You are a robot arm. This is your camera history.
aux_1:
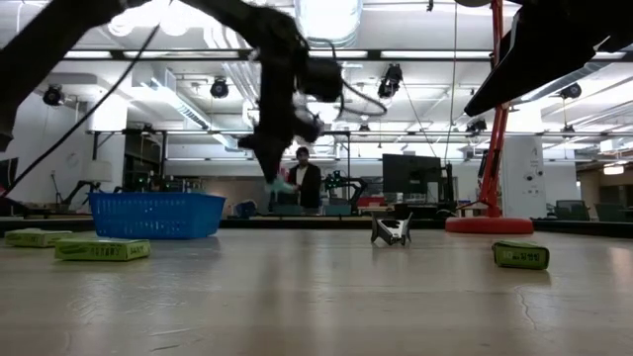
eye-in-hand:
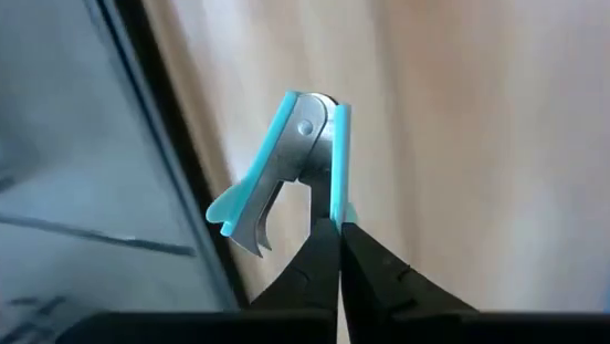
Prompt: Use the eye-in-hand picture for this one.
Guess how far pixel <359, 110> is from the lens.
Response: 236 millimetres.

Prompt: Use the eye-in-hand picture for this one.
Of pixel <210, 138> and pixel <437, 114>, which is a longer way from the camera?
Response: Pixel <210, 138>.

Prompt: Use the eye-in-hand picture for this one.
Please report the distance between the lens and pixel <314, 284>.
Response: 67 millimetres.

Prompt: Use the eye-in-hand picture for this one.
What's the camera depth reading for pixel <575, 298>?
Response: 225 millimetres.

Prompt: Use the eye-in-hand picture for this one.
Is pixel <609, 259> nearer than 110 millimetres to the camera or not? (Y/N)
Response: N.

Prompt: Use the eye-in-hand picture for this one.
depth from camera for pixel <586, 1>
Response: 160 millimetres.

